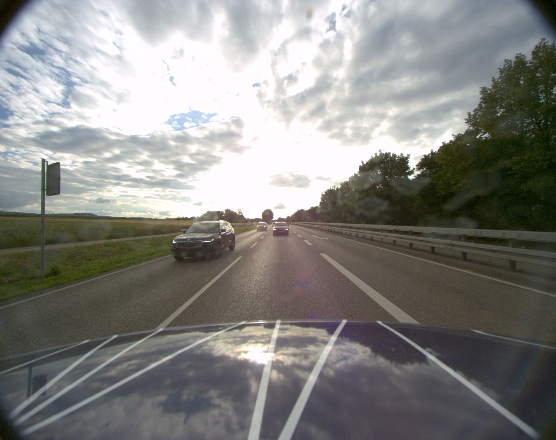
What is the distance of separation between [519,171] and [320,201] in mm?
55520

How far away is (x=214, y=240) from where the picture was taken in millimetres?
8097

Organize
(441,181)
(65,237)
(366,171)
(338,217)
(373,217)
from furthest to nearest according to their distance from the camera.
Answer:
(338,217), (373,217), (366,171), (441,181), (65,237)

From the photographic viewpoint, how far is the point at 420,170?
77.0ft

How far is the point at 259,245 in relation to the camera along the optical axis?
13.2 metres

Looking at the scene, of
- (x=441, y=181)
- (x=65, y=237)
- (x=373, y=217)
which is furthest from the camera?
(x=373, y=217)

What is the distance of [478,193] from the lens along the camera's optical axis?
15.3 m

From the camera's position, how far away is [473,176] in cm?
1561

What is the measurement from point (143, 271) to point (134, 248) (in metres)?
7.65

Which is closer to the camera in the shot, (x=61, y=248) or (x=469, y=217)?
(x=61, y=248)

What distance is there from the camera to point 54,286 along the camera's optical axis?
5.54 m

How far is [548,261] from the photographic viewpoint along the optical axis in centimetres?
413

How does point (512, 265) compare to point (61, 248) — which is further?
point (61, 248)

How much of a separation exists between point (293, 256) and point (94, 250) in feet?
35.8

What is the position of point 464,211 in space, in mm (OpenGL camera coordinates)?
(18690, 1075, -19652)

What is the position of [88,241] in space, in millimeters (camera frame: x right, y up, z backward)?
(-13949, -1431, -14277)

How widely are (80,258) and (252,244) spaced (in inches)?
357

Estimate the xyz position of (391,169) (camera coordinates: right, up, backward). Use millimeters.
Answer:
(18694, 8727, -32529)

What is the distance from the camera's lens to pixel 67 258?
9.01 m

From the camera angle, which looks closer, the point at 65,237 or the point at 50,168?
the point at 50,168

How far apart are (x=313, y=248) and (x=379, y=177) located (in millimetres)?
26082

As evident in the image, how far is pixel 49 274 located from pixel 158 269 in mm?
3256

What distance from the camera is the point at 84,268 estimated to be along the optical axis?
8.32m
